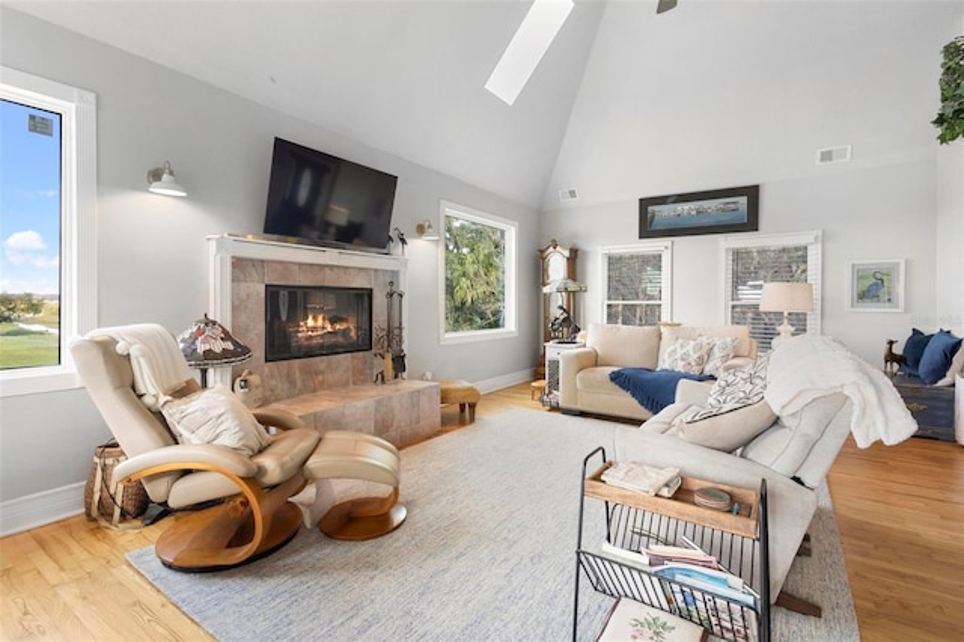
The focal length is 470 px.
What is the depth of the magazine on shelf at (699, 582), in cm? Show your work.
Endpoints: (652, 568), (754, 598)
True size ≈ 33.5 cm
Apparent size = √((754 - 652)² + (598 - 568)²) = 106 px
Distance = focal length · true size / apparent size = 470 · 33.5 / 106 = 148.5 cm
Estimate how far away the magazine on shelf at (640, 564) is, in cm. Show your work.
Endpoints: (607, 542), (672, 599)
True size ≈ 30.0 cm
Apparent size = √((672 - 607)² + (599 - 542)²) = 86 px
Distance = focal length · true size / apparent size = 470 · 30.0 / 86 = 164.0 cm
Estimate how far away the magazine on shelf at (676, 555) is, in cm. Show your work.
Endpoints: (645, 555), (715, 558)
True size ≈ 23.0 cm
Apparent size = √((715 - 645)² + (558 - 555)²) = 70 px
Distance = focal length · true size / apparent size = 470 · 23.0 / 70 = 154.4 cm
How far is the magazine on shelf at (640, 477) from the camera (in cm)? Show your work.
Endpoints: (600, 474), (680, 485)
True size ≈ 29.7 cm
Apparent size = √((680 - 600)² + (485 - 474)²) = 81 px
Distance = focal length · true size / apparent size = 470 · 29.7 / 81 = 172.3 cm
